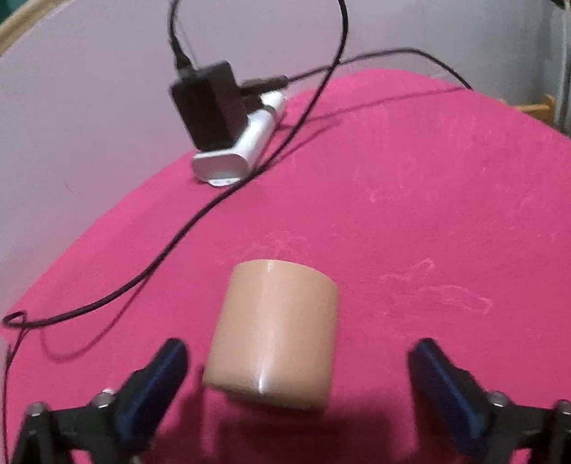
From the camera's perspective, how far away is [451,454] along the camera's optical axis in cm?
7.4

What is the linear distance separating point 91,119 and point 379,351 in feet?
1.059

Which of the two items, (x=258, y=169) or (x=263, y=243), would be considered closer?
(x=263, y=243)

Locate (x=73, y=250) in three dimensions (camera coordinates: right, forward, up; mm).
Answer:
(-249, 258, -14)

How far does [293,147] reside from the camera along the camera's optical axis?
0.245 meters

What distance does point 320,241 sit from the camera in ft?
0.550

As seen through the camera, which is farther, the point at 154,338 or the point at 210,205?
the point at 210,205

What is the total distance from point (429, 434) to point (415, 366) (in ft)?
0.109

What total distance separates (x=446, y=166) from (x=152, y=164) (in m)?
0.295

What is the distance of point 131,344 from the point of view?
15.5 cm

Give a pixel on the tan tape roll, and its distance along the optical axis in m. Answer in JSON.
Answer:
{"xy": [273, 334], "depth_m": 0.086}

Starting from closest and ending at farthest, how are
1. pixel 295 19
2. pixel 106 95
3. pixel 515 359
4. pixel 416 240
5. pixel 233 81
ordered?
1. pixel 515 359
2. pixel 416 240
3. pixel 233 81
4. pixel 106 95
5. pixel 295 19

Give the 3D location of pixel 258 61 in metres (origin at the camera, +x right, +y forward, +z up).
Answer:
(-0.034, 0.285, 0.201)

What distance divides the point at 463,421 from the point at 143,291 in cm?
20.2

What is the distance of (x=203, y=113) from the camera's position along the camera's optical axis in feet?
0.633

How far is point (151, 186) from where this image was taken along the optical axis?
0.282 metres

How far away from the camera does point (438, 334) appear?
0.367 feet

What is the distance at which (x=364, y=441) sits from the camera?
91 millimetres
